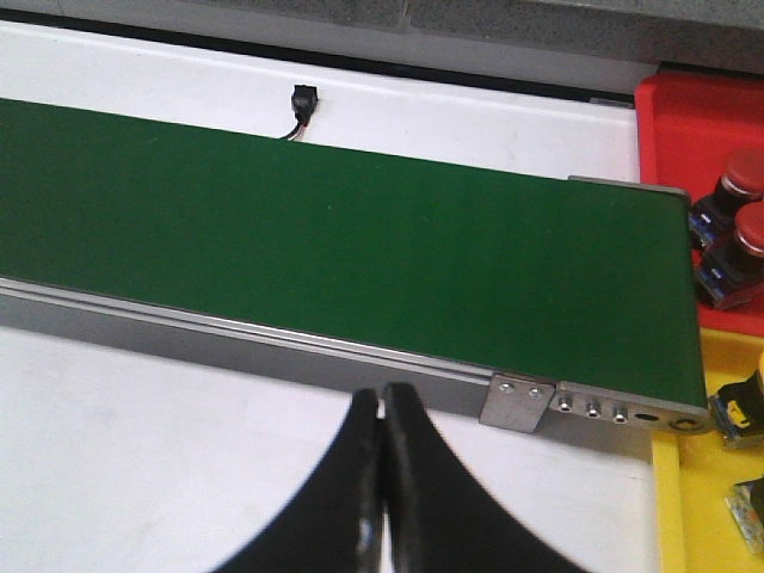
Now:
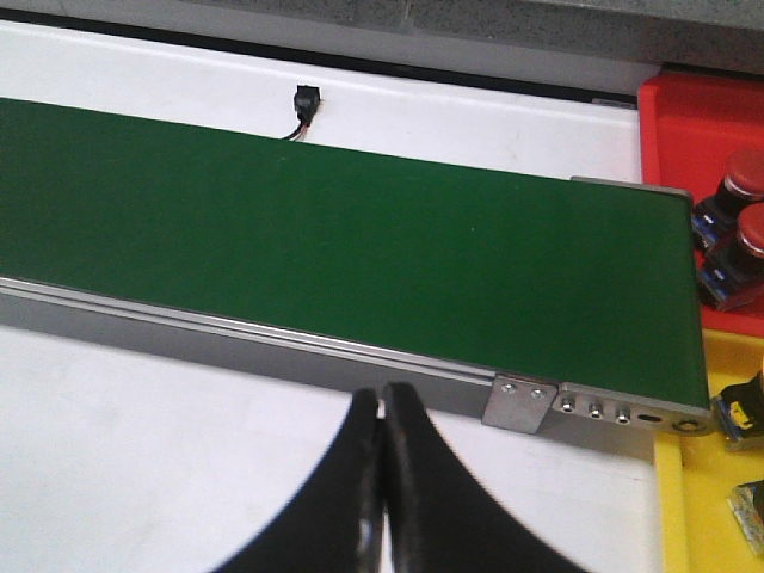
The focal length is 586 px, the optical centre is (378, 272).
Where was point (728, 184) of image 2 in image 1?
[726, 183]
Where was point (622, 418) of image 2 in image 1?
[619, 417]
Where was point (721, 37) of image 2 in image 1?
[719, 36]
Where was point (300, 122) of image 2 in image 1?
[297, 122]
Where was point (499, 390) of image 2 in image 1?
[497, 390]
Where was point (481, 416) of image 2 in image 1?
[479, 415]
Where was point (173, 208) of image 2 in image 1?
[171, 208]
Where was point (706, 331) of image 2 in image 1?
[703, 330]
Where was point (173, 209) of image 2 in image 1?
[171, 209]
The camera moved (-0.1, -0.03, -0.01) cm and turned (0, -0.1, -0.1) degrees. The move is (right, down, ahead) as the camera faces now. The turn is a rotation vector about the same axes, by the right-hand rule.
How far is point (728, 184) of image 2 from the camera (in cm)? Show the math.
In image 1: (726, 183)
Lens distortion: small
Without the rotation = (726, 183) rotated by (0, 0.1, 0.1) degrees = (728, 184)
Parallax in x = 728 - 728 = 0 px, too small to triangulate
Estimated depth ~ 39.5 cm
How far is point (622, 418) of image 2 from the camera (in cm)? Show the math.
In image 1: (619, 417)
Lens distortion: small
Without the rotation = (619, 417) rotated by (0, 0.1, 0.1) degrees = (620, 418)
Parallax in x = 620 - 622 = -2 px, too small to triangulate
Estimated depth ~ 31.3 cm
